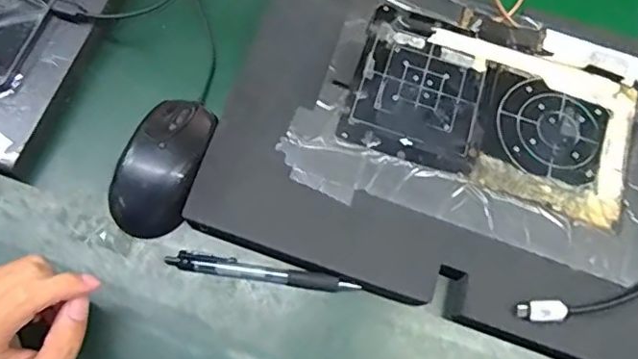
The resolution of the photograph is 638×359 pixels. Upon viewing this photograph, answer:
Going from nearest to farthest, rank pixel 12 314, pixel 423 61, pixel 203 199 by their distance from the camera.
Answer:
1. pixel 12 314
2. pixel 203 199
3. pixel 423 61

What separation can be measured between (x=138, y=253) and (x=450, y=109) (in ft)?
0.862

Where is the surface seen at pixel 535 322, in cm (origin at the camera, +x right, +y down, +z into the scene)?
(14.1, 9.3, 40.0)

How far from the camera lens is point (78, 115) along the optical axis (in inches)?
17.30

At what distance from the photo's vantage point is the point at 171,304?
40.0 cm

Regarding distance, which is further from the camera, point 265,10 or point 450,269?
point 265,10

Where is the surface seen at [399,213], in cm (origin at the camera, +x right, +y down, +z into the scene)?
(5.7, 2.3, 42.0)

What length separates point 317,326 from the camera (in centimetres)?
41.8

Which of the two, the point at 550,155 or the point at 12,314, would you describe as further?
the point at 550,155

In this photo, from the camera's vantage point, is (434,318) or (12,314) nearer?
(12,314)

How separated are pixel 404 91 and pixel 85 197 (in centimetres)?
26.3

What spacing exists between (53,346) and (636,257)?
392mm

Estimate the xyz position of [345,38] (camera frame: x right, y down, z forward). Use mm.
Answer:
(21, -115, 455)

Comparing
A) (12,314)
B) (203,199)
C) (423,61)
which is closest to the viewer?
(12,314)

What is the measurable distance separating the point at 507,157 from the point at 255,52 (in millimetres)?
211

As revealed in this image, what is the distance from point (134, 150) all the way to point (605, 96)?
36.8 centimetres

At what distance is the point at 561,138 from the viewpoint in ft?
1.467

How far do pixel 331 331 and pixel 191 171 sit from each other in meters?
0.153

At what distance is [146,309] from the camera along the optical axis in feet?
1.297

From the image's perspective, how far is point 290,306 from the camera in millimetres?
418

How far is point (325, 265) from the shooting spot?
1.356 feet

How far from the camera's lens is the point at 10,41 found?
40.5cm

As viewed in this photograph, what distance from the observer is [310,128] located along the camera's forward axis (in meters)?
0.430
